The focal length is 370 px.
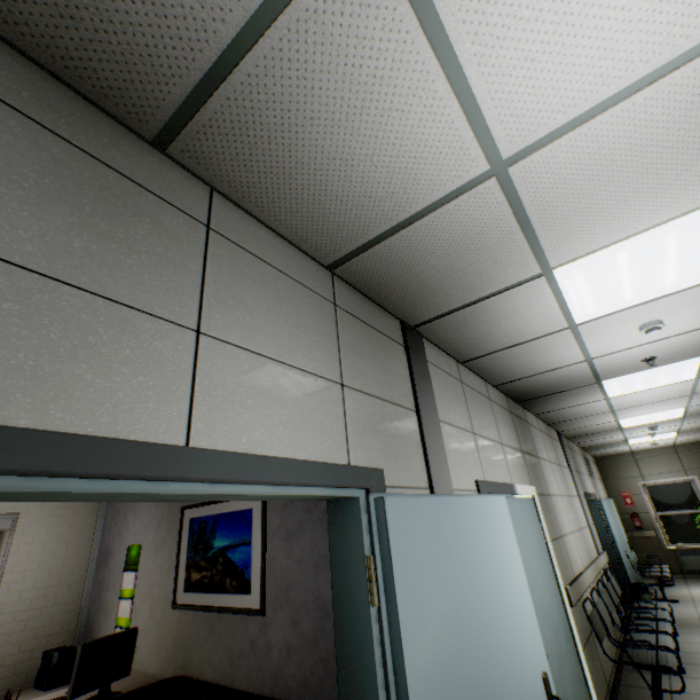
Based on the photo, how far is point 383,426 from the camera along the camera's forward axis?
2.06 m

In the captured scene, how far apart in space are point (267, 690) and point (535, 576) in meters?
2.36

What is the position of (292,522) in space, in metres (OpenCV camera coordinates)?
(-0.45, 1.36, 2.87)

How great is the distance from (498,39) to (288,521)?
10.1ft

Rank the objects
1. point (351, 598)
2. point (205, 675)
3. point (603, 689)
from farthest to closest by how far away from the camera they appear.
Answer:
point (603, 689) → point (205, 675) → point (351, 598)

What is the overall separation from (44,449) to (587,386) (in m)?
5.36

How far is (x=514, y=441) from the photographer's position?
435 cm

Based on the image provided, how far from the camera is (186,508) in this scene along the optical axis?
12.2ft

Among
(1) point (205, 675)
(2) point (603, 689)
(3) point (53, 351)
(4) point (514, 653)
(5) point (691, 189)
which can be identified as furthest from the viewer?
(2) point (603, 689)

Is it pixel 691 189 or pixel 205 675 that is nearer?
pixel 691 189

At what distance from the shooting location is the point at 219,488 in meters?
1.14

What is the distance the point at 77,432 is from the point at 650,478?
46.3 feet

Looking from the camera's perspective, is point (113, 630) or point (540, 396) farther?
point (540, 396)

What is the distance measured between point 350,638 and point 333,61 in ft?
7.04

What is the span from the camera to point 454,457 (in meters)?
2.73

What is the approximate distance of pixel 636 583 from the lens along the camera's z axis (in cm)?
650

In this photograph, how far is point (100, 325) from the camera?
1.02 metres

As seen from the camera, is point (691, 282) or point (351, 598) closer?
point (351, 598)

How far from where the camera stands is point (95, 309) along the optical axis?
40.3 inches

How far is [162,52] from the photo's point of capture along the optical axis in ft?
3.67

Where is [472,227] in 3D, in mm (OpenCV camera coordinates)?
(639, -640, 1932)

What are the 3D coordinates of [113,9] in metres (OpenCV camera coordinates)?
(-0.66, -0.95, 1.02)

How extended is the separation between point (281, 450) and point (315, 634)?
1.87m
